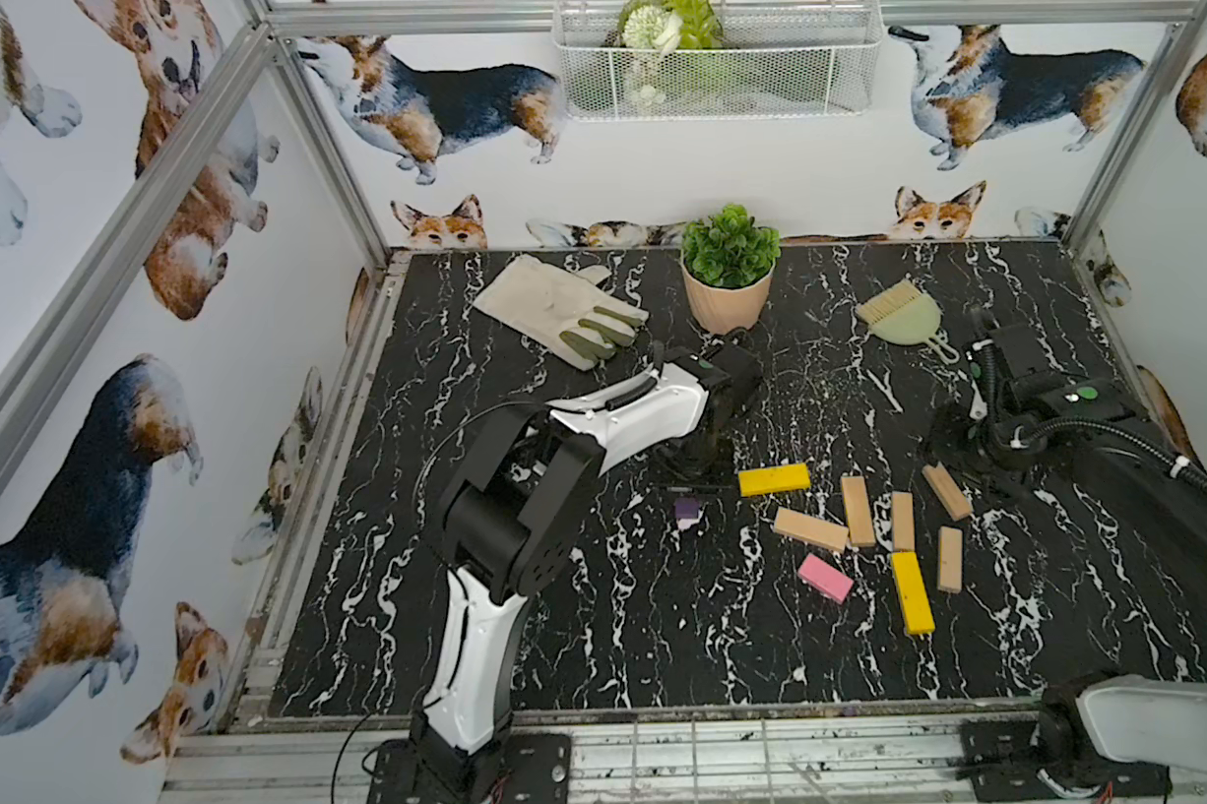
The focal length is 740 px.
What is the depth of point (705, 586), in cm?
88.1
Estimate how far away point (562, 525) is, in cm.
52.6
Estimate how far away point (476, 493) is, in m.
0.55
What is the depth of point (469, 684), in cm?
60.1
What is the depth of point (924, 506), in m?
0.94
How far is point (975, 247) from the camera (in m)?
1.25
